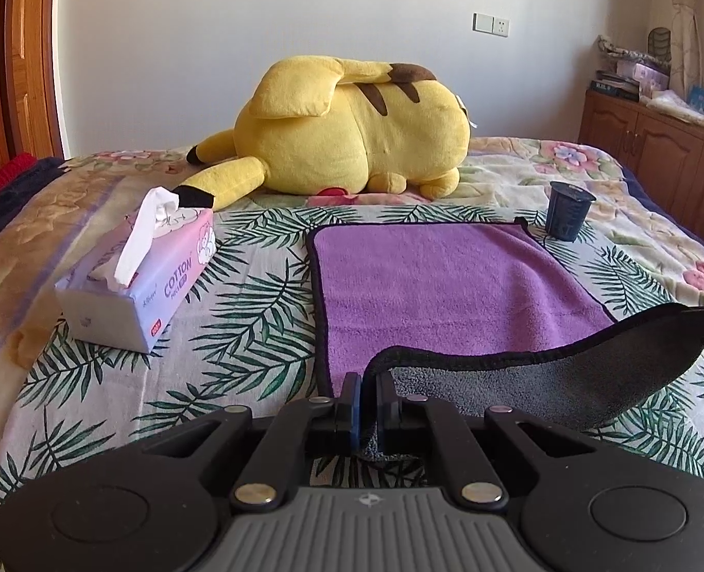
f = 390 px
Operator: Tell me the depth offset from the spot at x=408, y=366 to the spot at x=483, y=96. I need it in cm. No need to be exact. Answer in JSON.
Robot: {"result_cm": 127}
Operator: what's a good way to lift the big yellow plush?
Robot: with both arms around its body
Operator: what is distance of the tissue pack @ x=130, y=290 to the camera
I need it in cm. No need to be exact. Answer in JSON.
Robot: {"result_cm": 23}
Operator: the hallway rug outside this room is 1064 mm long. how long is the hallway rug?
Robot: 1064 mm
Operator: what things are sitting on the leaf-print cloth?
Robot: a tissue box, a purple and grey towel, a dark cup
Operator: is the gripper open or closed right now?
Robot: it's closed, pinching the edge of a cloth.
